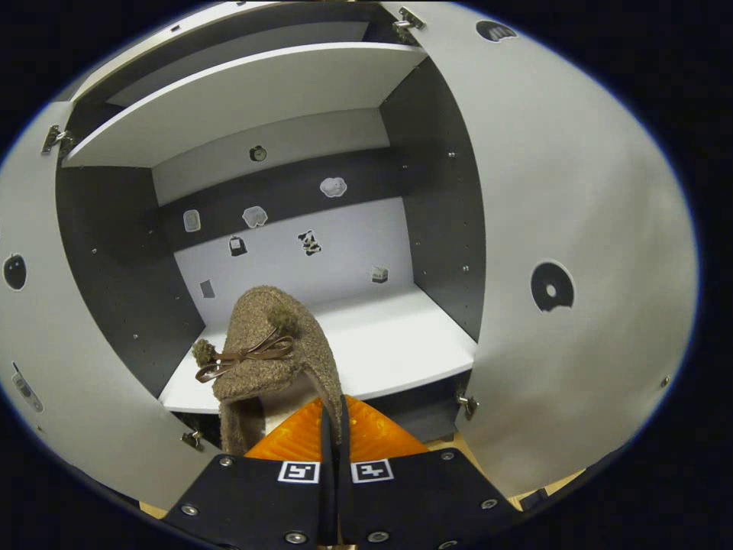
[INFO] the point at (201, 270) camera distance: 42.5 cm
[INFO] the point at (305, 292) distance from viewpoint: 49.9 cm
[INFO] distance the point at (305, 292) to the point at (278, 449): 43.6 cm
